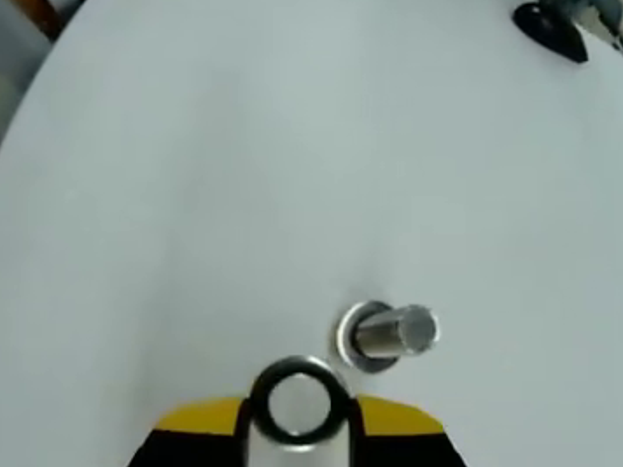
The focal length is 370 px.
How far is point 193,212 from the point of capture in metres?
0.195

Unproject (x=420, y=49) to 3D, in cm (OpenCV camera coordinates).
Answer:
(9.0, -14.8, 26.6)

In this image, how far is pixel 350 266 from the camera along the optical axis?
20.0 cm

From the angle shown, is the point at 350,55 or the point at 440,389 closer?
the point at 440,389

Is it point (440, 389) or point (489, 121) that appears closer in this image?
point (440, 389)

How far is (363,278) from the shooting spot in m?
0.199

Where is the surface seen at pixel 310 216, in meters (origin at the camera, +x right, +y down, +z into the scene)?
(0.000, -0.010, 0.205)

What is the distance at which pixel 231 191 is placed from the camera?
0.664 ft

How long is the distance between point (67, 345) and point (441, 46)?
0.345 meters

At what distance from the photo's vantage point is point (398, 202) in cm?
21.7

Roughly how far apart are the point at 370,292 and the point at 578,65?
0.386m

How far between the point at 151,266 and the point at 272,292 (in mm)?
66

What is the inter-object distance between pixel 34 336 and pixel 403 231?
22.1 centimetres

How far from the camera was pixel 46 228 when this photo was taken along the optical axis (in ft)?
0.581

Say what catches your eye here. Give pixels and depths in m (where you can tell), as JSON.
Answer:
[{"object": "large bolt", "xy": [384, 331], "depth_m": 0.138}, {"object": "washer", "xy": [259, 406]}]

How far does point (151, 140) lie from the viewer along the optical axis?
8.06 inches

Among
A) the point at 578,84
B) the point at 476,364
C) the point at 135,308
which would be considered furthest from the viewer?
the point at 578,84

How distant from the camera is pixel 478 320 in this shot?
20.2 cm
